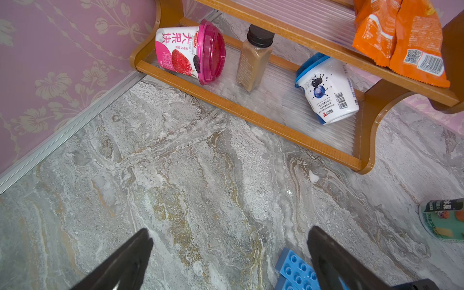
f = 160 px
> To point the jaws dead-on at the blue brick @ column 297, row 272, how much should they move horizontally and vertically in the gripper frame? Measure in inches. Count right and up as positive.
3.6, -6.3
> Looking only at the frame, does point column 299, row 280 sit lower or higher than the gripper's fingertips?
lower
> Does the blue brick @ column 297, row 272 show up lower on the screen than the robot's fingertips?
yes
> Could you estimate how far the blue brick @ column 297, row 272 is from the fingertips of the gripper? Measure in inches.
7.6
